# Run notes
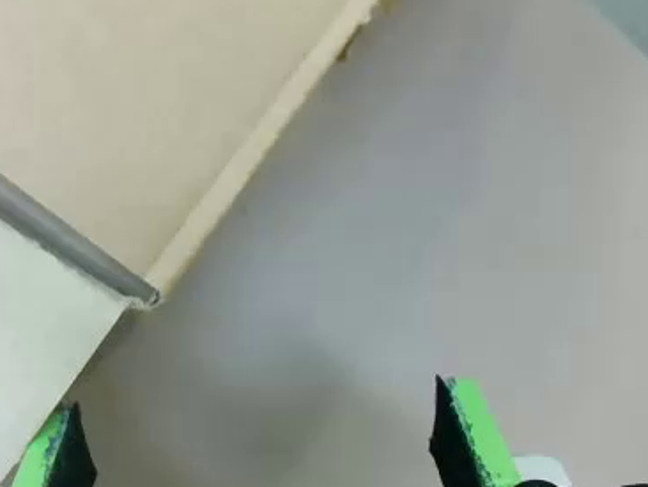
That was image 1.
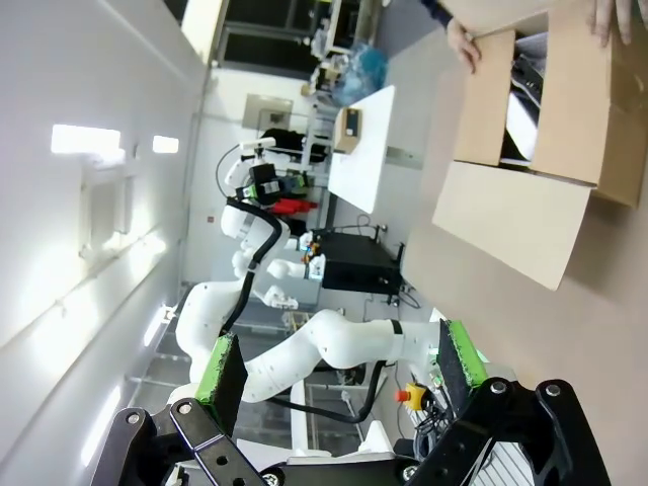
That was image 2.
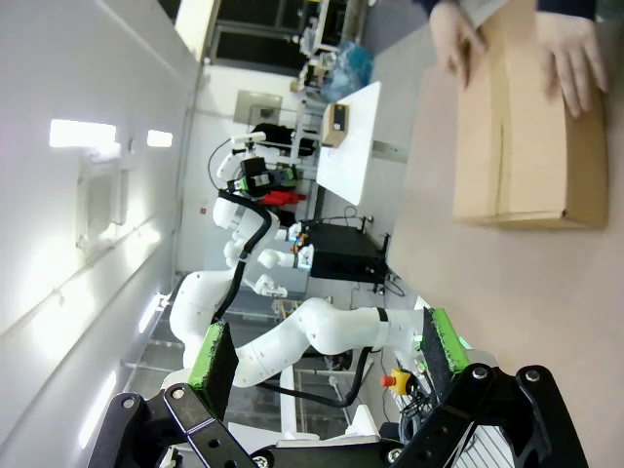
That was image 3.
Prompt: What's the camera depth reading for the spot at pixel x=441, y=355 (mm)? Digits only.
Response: 115

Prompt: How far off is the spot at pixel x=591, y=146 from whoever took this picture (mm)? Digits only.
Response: 323

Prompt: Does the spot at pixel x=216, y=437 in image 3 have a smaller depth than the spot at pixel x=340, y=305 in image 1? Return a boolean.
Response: true

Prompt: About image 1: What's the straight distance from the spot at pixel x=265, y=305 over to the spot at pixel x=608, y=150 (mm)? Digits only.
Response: 172

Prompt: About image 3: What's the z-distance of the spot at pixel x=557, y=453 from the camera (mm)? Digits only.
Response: 61

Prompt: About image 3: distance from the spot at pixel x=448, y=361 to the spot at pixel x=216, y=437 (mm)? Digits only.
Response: 76

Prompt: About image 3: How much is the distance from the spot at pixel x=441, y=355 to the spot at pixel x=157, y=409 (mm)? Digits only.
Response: 96

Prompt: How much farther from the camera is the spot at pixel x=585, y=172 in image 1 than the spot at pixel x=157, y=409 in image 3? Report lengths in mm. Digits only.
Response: 181

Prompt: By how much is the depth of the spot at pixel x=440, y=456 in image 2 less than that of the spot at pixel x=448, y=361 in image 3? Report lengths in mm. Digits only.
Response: 33

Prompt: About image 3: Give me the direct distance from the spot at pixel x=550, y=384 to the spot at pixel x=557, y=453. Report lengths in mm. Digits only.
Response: 25

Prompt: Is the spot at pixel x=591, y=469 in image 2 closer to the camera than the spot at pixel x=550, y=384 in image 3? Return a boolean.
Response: true

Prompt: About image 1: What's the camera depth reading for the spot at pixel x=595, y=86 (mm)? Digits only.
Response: 285

